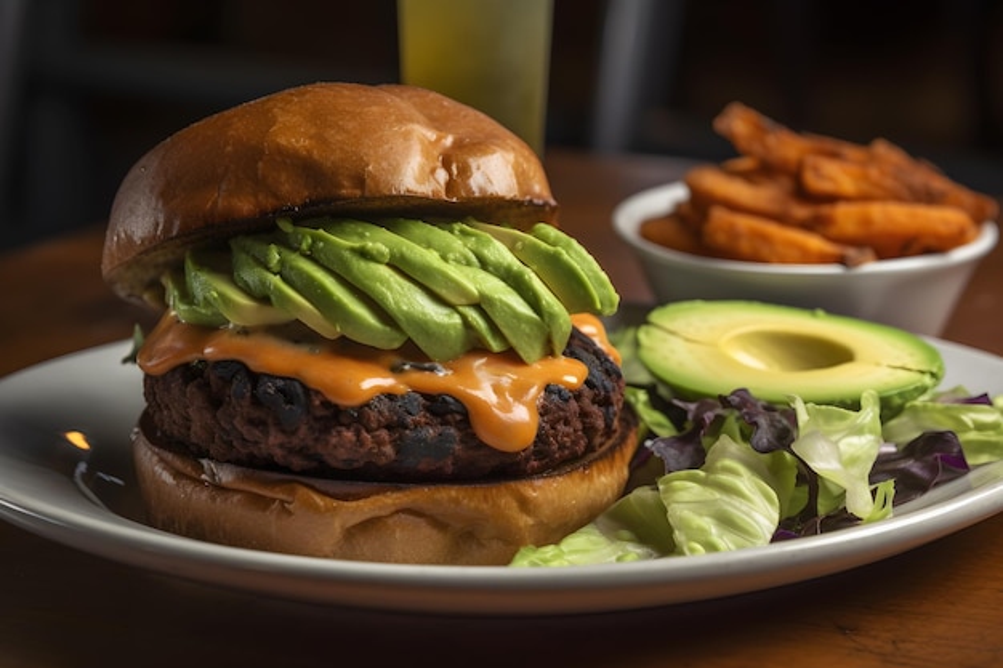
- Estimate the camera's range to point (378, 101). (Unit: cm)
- Estimated at 52.0 cm.
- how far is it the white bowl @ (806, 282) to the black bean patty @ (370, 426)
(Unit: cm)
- It's about 22.8 cm.
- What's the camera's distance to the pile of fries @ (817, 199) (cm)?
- Maybe 70.6 cm.
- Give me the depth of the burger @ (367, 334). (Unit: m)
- That's 0.488 m.
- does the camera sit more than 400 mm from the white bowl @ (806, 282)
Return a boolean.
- True
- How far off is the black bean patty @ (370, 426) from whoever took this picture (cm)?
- Estimated at 48.6 cm.
